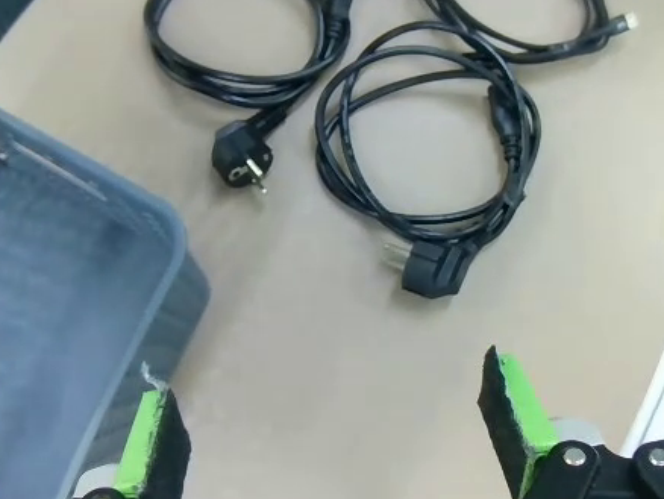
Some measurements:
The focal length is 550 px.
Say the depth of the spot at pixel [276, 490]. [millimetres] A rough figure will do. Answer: Roughly 333 mm from the viewpoint.
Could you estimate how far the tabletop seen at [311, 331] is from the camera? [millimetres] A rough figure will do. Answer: 356 mm from the camera.
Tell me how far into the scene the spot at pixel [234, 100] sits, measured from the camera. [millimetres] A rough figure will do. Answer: Depth: 375 mm.
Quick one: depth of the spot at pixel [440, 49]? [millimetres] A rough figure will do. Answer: I'd say 377 mm.
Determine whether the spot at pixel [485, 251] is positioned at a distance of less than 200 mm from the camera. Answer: no
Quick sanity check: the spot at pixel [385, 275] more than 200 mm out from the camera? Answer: yes
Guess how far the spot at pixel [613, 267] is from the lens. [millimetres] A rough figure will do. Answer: 371 mm from the camera.
